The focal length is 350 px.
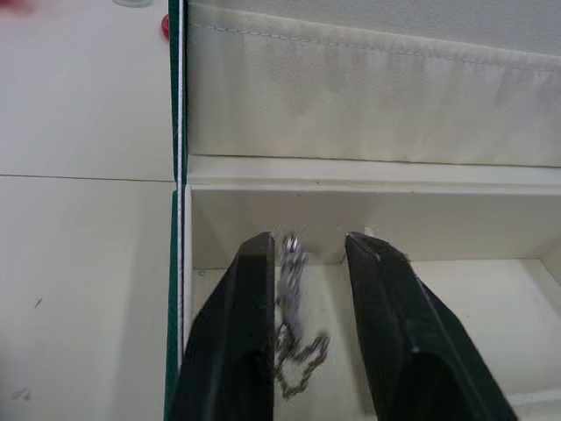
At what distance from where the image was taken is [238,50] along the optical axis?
118mm

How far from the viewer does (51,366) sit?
0.137 meters

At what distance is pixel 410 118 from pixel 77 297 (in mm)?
170

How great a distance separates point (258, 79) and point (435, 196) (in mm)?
92

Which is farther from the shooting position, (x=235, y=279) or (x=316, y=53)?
(x=316, y=53)

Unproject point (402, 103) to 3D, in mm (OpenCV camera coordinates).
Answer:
(51, -45, 145)

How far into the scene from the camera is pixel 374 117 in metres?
0.146

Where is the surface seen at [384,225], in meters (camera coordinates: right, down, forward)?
(0.049, 0.008, 0.165)

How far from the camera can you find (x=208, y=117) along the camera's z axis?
0.130 meters

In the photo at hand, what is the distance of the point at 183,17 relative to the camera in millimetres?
106

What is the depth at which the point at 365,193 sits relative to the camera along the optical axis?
0.145 m

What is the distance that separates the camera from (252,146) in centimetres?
14.2

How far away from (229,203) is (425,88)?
0.095 metres

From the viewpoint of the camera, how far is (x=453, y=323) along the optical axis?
0.064 m

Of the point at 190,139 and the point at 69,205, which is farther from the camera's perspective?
the point at 69,205

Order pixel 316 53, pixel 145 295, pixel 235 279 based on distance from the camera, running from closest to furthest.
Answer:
pixel 235 279, pixel 316 53, pixel 145 295

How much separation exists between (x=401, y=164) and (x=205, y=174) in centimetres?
9.0

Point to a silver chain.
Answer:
[291, 326]
